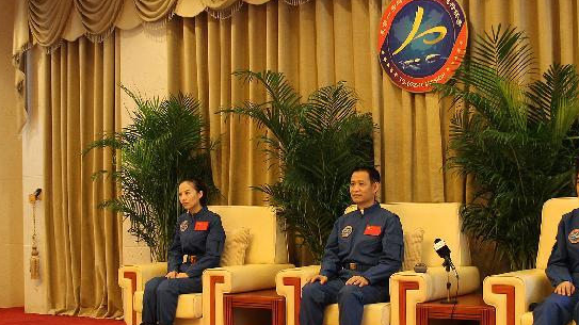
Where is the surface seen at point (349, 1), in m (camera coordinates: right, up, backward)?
(0.44, 1.19, -6.48)

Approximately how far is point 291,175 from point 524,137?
1.62 metres

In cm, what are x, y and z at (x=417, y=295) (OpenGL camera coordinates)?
(70, -73, -476)

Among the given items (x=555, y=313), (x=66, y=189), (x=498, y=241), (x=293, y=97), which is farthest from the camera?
(x=66, y=189)

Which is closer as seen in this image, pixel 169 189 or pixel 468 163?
pixel 468 163

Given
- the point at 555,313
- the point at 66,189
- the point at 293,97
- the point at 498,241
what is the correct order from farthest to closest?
the point at 66,189 → the point at 293,97 → the point at 498,241 → the point at 555,313

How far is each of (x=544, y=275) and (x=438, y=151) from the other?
56.5 inches

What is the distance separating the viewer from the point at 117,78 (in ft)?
26.0

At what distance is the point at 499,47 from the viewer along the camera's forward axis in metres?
5.49

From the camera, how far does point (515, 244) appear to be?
518 centimetres

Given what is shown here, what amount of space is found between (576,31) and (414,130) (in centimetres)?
123

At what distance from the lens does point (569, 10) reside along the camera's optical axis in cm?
553

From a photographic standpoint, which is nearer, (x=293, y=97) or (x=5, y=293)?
(x=293, y=97)

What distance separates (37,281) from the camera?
27.6ft

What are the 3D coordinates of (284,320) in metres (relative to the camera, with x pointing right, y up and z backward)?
(-0.03, -0.97, -5.29)

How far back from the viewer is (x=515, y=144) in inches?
200

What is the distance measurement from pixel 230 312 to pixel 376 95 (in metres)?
1.87

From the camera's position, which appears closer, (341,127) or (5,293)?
(341,127)

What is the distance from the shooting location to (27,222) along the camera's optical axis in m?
8.78

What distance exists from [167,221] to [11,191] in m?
2.98

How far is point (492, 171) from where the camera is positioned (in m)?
5.21

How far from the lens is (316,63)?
6627 mm

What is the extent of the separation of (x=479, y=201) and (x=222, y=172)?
7.33 ft
